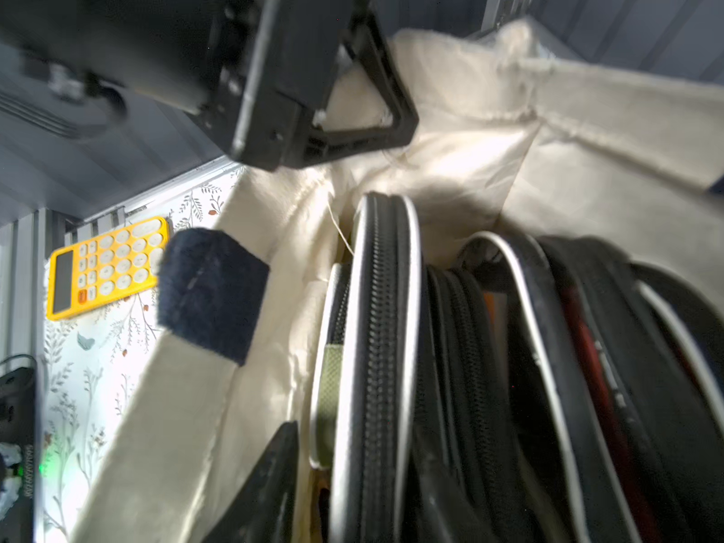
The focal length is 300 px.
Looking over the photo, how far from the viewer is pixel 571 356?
113 millimetres

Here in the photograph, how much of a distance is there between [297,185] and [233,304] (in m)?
0.06

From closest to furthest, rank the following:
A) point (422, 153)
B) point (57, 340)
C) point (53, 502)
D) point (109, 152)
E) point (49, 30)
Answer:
point (49, 30), point (422, 153), point (53, 502), point (57, 340), point (109, 152)

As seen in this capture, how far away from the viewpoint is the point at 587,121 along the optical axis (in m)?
0.11

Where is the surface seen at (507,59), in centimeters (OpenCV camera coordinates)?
(5.9, -8.0, 12.5)

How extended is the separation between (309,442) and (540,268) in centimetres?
10.7

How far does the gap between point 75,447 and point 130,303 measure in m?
0.13

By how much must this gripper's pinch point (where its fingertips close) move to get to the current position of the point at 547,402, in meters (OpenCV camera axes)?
(0.074, -0.002, 0.025)

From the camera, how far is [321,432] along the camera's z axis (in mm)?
94

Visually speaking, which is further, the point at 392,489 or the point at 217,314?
the point at 217,314

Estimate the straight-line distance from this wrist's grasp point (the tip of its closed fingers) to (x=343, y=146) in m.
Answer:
0.10

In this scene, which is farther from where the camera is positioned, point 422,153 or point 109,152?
point 109,152

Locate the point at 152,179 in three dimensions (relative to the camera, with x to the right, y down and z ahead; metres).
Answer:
(-0.285, -0.116, 0.404)

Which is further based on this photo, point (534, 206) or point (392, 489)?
point (534, 206)

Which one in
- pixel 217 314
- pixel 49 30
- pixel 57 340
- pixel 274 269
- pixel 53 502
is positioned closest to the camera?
pixel 49 30

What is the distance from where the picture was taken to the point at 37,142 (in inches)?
12.58

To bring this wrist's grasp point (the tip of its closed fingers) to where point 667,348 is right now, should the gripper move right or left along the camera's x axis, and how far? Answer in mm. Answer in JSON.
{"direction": "right", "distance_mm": 111}

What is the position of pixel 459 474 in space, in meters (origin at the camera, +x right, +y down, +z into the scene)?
(0.032, 0.061, 0.101)

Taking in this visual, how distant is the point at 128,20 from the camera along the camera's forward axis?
66 mm

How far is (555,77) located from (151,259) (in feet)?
1.25

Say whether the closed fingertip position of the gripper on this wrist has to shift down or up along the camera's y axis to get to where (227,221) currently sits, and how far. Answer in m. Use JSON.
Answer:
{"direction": "up", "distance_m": 0.066}

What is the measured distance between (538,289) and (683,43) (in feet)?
1.30

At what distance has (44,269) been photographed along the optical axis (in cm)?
36.1

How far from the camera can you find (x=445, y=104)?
0.460 feet

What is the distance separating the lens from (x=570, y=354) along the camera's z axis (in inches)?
4.46

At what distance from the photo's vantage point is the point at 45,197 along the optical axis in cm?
37.5

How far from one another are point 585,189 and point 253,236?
0.14 m
